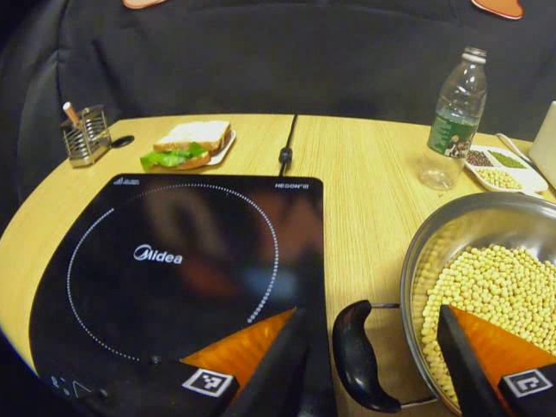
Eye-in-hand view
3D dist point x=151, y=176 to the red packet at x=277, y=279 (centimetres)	No red packet in view.
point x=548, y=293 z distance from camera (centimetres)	15
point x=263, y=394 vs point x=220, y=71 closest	point x=263, y=394
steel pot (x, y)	x=548, y=227
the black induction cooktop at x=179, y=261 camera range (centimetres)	21
